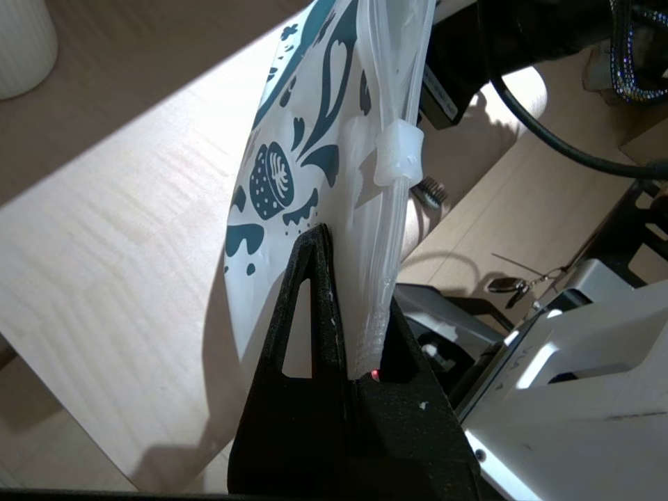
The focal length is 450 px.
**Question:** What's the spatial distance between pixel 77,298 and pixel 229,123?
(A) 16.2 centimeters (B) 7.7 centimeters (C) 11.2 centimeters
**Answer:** (A)

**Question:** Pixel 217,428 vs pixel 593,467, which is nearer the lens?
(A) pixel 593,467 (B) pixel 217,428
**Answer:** (B)

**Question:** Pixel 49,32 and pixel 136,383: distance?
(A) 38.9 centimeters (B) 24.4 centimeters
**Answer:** (B)

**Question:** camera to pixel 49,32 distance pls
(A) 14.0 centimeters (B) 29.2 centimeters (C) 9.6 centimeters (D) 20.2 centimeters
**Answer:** (B)

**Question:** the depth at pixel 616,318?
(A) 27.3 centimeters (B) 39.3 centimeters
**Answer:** (B)

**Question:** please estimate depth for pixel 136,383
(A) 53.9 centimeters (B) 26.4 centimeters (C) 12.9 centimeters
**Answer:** (B)

